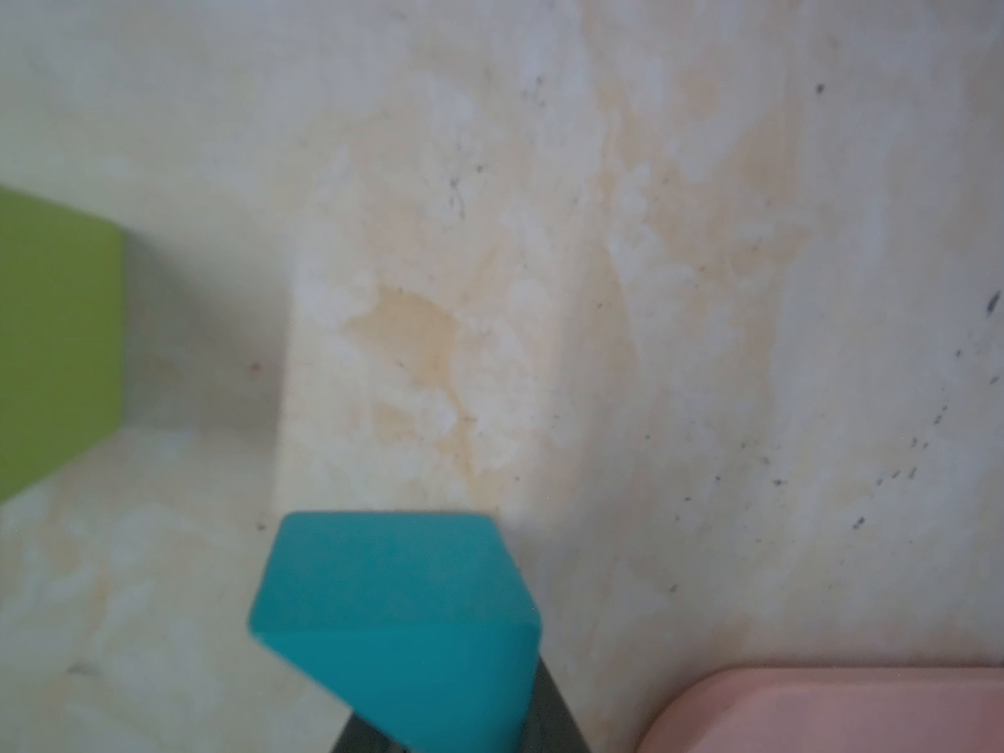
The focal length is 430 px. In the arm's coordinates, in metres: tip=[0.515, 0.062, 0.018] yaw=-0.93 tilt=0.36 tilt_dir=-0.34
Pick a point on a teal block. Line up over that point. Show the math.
Teal block: at (408, 663)
Spot straight below the gripper: (458, 634)
Gap right in the image: about -0.015 m
Gap up in the image: about 0.023 m, after correcting for the viewing angle (in raw pixels, the point is below the landing spot)
Image right, in the arm's axes = (cos(yaw), sin(yaw)) = (cos(-0.93), sin(-0.93)) = (0.598, -0.802)
Image up, in the arm's axes = (-sin(yaw), cos(yaw)) = (0.802, 0.598)
Move = gap right * image right + gap up * image up = -0.015 * (0.598, -0.802) + 0.023 * (0.802, 0.598) = (0.009, 0.026) m
Target = tip + move = (0.515, 0.062) + (0.009, 0.026) = (0.524, 0.088) m
Length of the move = sqrt(0.009^2 + 0.026^2) = 0.028 m
Lined up already (within 0.02 m)? 0.028 >= 0.02, so no
